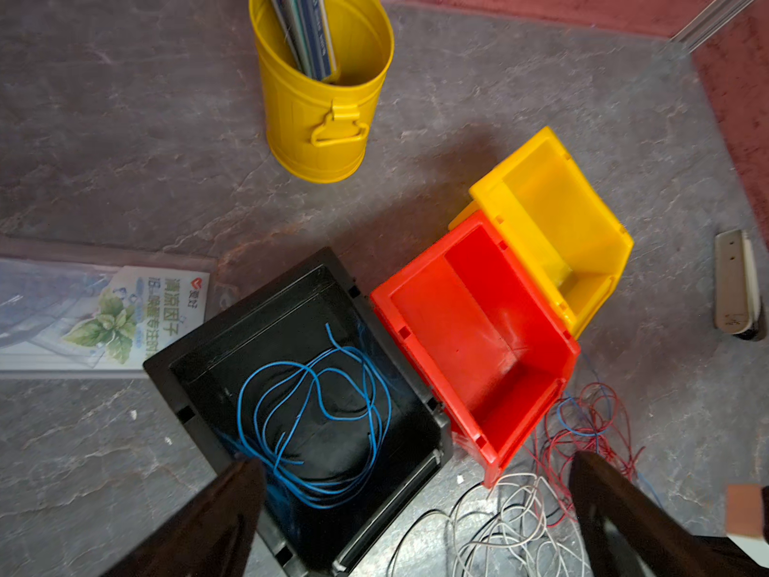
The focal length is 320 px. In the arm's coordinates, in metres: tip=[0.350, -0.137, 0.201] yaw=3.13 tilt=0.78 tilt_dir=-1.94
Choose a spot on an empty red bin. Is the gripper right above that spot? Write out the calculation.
Empty red bin: pixel (459, 320)
Going straight down, the gripper lands at: (343, 408)
Gap right in the picture ≈ 0.110 m
Gap up in the picture ≈ 0.074 m
Picture right, in the arm's axes = (cos(yaw), sin(yaw)) = (cos(3.13), sin(3.13)) = (-1.000, 0.012)
Picture up, in the arm's axes = (-sin(yaw), cos(yaw)) = (-0.012, -1.000)
Move = gap right × picture right + gap up × picture up = 0.110 × (-1.000, 0.012) + 0.074 × (-0.012, -1.000) = (-0.111, -0.073) m
Goal = tip + move = (0.350, -0.137) + (-0.111, -0.073) = (0.239, -0.210) m
Length of the move = √((-0.111)² + (-0.073)²) = 0.133 m
Lined up (within 0.02 m)? 0.133 ≥ 0.02, so no
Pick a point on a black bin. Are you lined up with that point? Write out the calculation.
Black bin: pixel (279, 284)
Going straight down, the gripper lands at: (343, 408)
Gap right in the picture ≈ -0.052 m
Gap up in the picture ≈ 0.077 m
Picture right, in the arm's axes = (cos(yaw), sin(yaw)) = (cos(3.13), sin(3.13)) = (-1.000, 0.012)
Picture up, in the arm's axes = (-sin(yaw), cos(yaw)) = (-0.012, -1.000)
Move = gap right × picture right + gap up × picture up = -0.052 × (-1.000, 0.012) + 0.077 × (-0.012, -1.000) = (0.051, -0.078) m
Goal = tip + move = (0.350, -0.137) + (0.051, -0.078) = (0.401, -0.215) m
Length of the move = √(0.051² + (-0.078)²) = 0.093 m
Lined up (within 0.02 m)? 0.093 ≥ 0.02, so no
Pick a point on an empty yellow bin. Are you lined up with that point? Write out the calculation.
Empty yellow bin: pixel (558, 210)
Going straight down, the gripper lands at: (343, 408)
Gap right in the picture ≈ 0.217 m
Gap up in the picture ≈ 0.187 m
Picture right, in the arm's axes = (cos(yaw), sin(yaw)) = (cos(3.13), sin(3.13)) = (-1.000, 0.012)
Picture up, in the arm's axes = (-sin(yaw), cos(yaw)) = (-0.012, -1.000)
Move = gap right × picture right + gap up × picture up = 0.217 × (-1.000, 0.012) + 0.187 × (-0.012, -1.000) = (-0.219, -0.184) m
Goal = tip + move = (0.350, -0.137) + (-0.219, -0.184) = (0.131, -0.321) m
Length of the move = √((-0.219)² + (-0.184)²) = 0.286 m
Lined up (within 0.02 m)? 0.286 ≥ 0.02, so no
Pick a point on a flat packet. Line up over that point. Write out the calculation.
Flat packet: pixel (83, 315)
Going straight down, the gripper lands at: (343, 408)
Gap right in the picture ≈ -0.182 m
Gap up in the picture ≈ 0.064 m
Picture right, in the arm's axes = (cos(yaw), sin(yaw)) = (cos(3.13), sin(3.13)) = (-1.000, 0.012)
Picture up, in the arm's axes = (-sin(yaw), cos(yaw)) = (-0.012, -1.000)
Move = gap right × picture right + gap up × picture up = -0.182 × (-1.000, 0.012) + 0.064 × (-0.012, -1.000) = (0.181, -0.066) m
Goal = tip + move = (0.350, -0.137) + (0.181, -0.066) = (0.531, -0.203) m
Length of the move = √(0.181² + (-0.066)²) = 0.193 m
Already lined up (within 0.02 m)? 0.193 ≥ 0.02, so no
